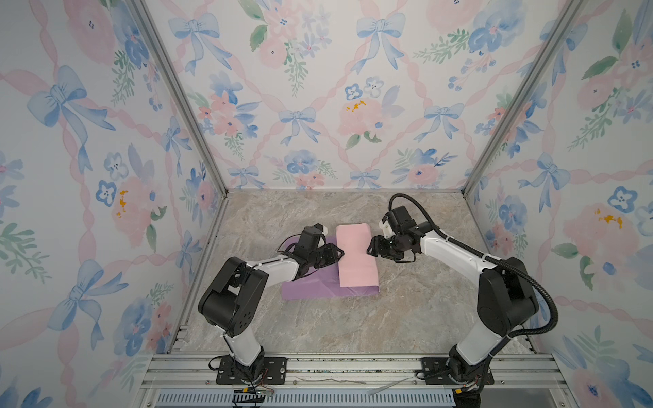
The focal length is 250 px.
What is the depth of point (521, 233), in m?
0.92
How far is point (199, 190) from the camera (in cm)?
107.7
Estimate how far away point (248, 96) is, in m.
0.93
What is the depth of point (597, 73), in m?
0.67
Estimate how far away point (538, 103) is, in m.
0.86
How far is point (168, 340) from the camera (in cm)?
85.2
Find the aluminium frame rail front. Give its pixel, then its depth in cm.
(307, 371), 77.0 cm
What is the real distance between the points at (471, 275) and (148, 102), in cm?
99.8
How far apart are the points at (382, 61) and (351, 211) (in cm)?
59.8
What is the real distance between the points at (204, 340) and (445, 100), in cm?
118.6
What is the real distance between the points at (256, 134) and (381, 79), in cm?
53.2
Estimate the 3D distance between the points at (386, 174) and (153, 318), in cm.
106.0
